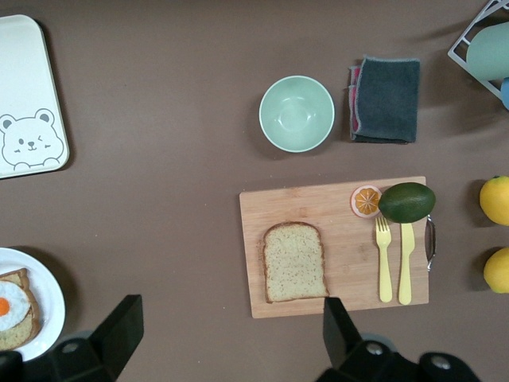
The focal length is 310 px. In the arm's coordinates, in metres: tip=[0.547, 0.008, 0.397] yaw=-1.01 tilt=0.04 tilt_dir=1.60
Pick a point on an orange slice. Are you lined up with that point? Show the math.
Orange slice: pixel (364, 199)
Spot straight below the gripper: (256, 205)
Offset right in the picture ≈ 0.190 m
Offset up in the picture ≈ 0.009 m
Picture right, in the arm's axes = (cos(yaw), sin(yaw)) = (cos(-1.01), sin(-1.01)) = (0.532, -0.847)
Picture up, in the arm's axes = (-sin(yaw), cos(yaw)) = (0.847, 0.532)
Move = offset right × picture right + offset up × picture up = 0.190 × (0.532, -0.847) + 0.009 × (0.847, 0.532) = (0.109, -0.156) m
Goal = tip + move = (0.547, 0.008) + (0.109, -0.156) = (0.656, -0.148) m
Distance to move = √(0.109² + (-0.156)²) = 0.190 m
Lined up (within 0.02 m)? 0.190 ≥ 0.02, so no
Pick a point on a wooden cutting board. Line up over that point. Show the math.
Wooden cutting board: pixel (322, 206)
Spot straight below the gripper: (256, 205)
Offset right in the picture ≈ 0.117 m
Offset up in the picture ≈ -0.003 m
Picture right, in the arm's axes = (cos(yaw), sin(yaw)) = (cos(-1.01), sin(-1.01)) = (0.532, -0.847)
Picture up, in the arm's axes = (-sin(yaw), cos(yaw)) = (0.847, 0.532)
Move = offset right × picture right + offset up × picture up = 0.117 × (0.532, -0.847) + (-0.003) × (0.847, 0.532) = (0.060, -0.101) m
Goal = tip + move = (0.547, 0.008) + (0.060, -0.101) = (0.607, -0.093) m
Distance to move = √(0.060² + (-0.101)²) = 0.117 m
Lined up before the move (within 0.02 m)? 0.117 ≥ 0.02, so no
